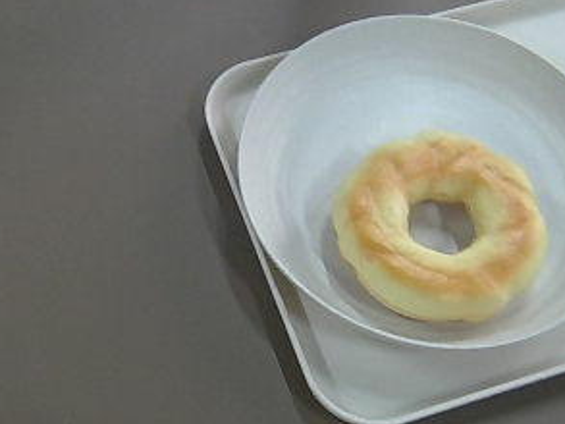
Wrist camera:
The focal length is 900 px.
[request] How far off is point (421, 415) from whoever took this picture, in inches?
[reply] About 17 inches.
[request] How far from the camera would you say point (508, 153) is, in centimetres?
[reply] 52 centimetres from the camera.
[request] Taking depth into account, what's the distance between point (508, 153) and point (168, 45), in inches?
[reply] ~8 inches
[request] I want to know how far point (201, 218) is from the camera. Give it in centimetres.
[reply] I'd estimate 48 centimetres.
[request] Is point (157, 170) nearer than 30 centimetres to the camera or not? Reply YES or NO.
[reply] NO
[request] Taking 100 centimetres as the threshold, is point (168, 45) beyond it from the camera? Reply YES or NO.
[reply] NO
